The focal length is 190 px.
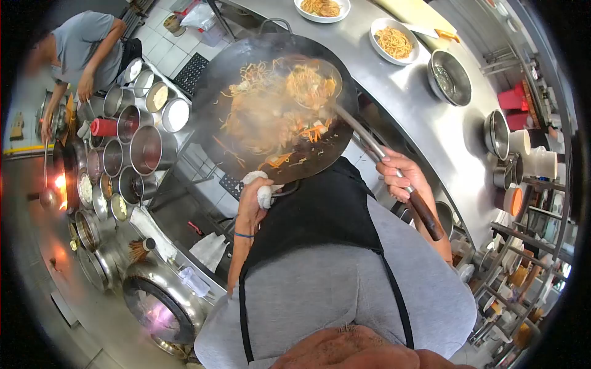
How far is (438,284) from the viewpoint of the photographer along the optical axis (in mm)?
157

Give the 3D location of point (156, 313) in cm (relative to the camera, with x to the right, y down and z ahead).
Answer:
(-72.0, 71.8, 60.3)

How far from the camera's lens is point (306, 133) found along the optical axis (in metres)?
0.514

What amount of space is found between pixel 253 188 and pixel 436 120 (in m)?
0.684

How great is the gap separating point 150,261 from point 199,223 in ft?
1.157

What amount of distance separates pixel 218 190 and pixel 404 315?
4.758 ft

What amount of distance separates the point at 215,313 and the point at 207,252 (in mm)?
567

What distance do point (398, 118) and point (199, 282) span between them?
918 mm

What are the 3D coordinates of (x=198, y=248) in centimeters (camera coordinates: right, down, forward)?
(-40.0, 30.1, 69.4)

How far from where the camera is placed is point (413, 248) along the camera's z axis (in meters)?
0.218

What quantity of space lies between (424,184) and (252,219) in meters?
0.370

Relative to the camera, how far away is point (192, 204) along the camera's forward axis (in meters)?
1.075

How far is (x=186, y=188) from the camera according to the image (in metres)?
1.266

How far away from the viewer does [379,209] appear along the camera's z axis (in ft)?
1.023

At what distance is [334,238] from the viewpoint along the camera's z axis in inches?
10.12

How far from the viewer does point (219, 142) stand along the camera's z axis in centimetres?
46.5

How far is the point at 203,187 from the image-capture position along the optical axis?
1.432 meters

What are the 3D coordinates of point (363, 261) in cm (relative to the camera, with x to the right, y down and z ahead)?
(8.8, 10.4, 20.9)
